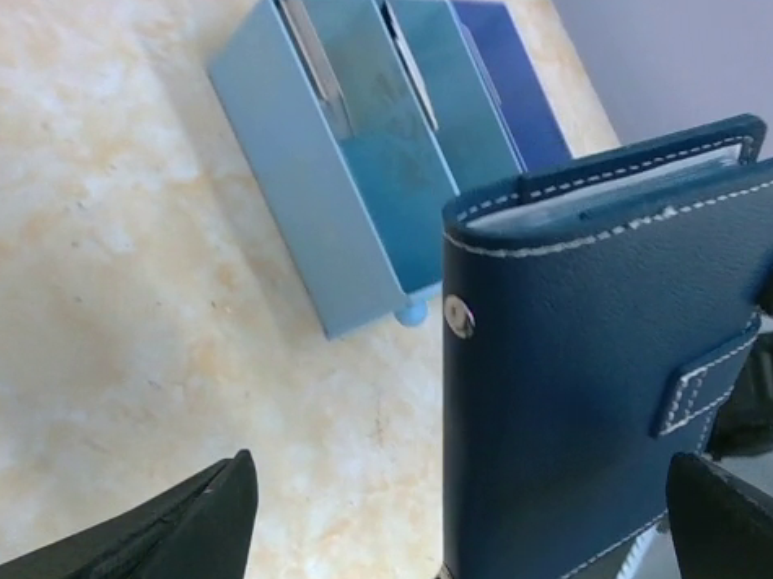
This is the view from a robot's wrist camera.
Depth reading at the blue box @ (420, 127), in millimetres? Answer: 397
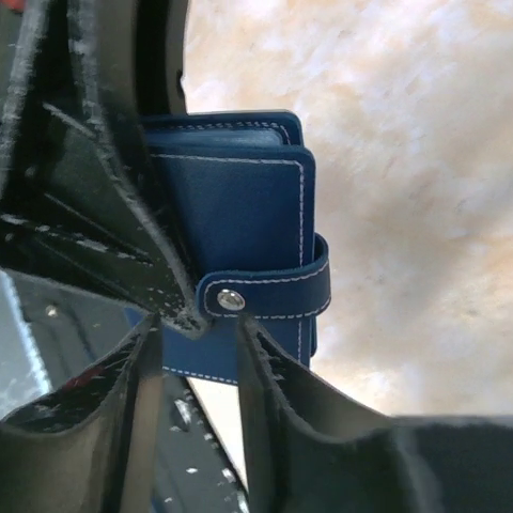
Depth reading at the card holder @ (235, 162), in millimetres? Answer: 122
